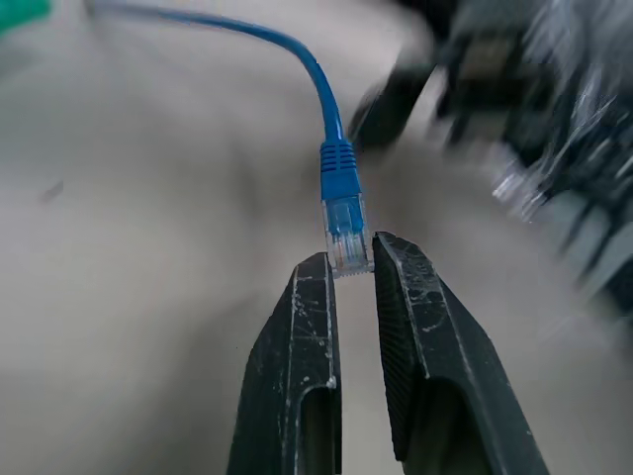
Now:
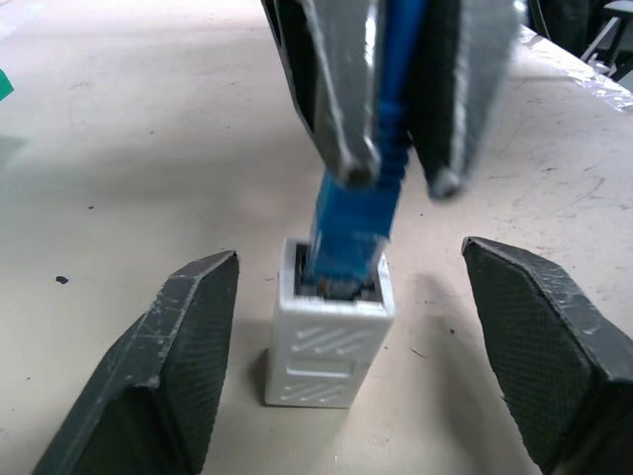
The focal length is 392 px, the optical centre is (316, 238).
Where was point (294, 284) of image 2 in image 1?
moved
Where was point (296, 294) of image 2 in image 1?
moved
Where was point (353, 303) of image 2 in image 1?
moved
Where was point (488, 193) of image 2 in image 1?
hidden
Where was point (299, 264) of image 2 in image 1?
moved
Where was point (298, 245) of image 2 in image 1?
moved
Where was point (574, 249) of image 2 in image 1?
hidden
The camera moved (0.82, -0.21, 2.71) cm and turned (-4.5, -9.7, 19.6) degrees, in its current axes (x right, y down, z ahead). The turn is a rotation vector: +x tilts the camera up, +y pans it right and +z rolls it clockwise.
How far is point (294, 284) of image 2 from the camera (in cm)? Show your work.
In image 1: it moved, so can't triangulate
Depth: about 6.9 cm
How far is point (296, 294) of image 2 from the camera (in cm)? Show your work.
In image 1: it moved, so can't triangulate
Depth: about 6.8 cm
